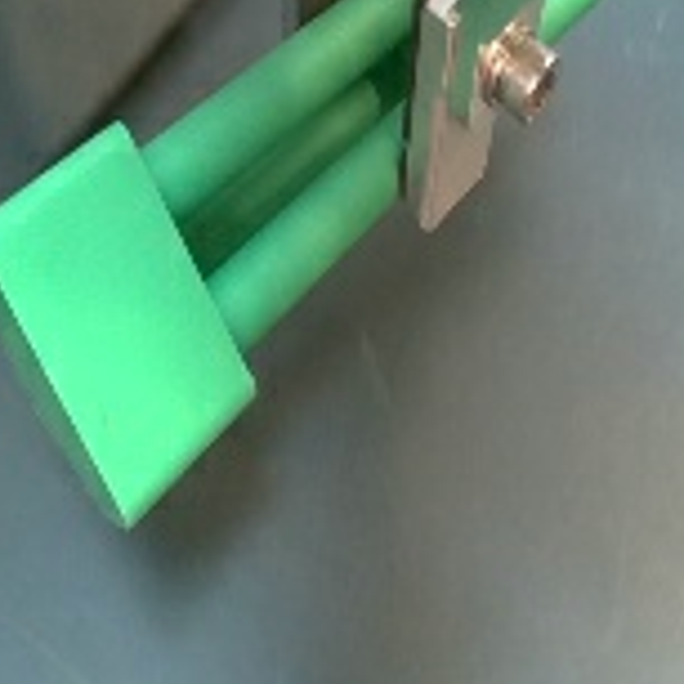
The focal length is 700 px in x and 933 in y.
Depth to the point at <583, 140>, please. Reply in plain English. From the viewpoint of this photo, the point at <583, 140> is 19.9 cm away.
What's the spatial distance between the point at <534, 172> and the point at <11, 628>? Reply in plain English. The actual distance between the point at <534, 172> and the point at <11, 628> is close to 15.1 cm.
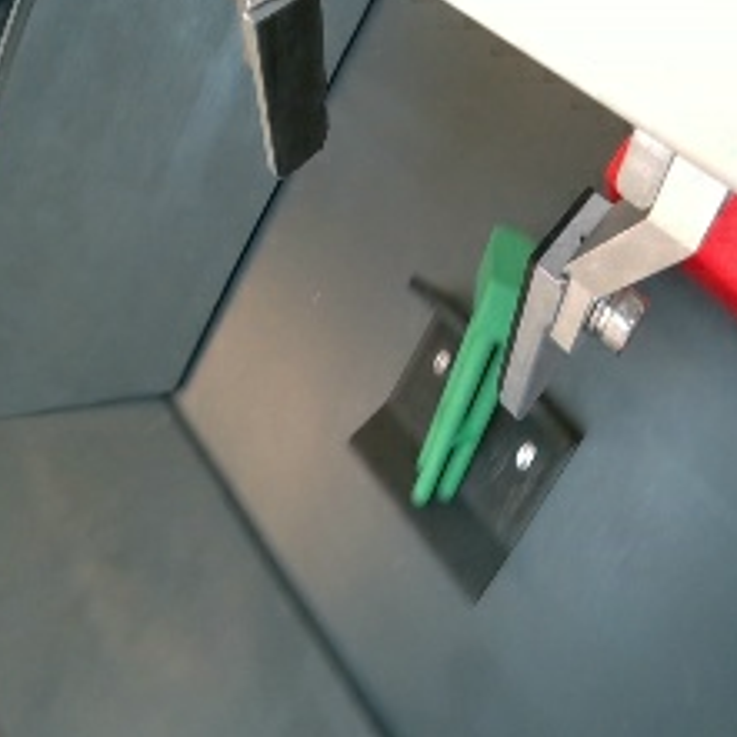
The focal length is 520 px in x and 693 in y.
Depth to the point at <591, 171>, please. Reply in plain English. From the viewpoint of this photo, the point at <591, 171> is 34.2 cm away.
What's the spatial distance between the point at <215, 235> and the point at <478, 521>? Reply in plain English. The actual distance between the point at <215, 235> and the point at <478, 521> is close to 28.2 cm.
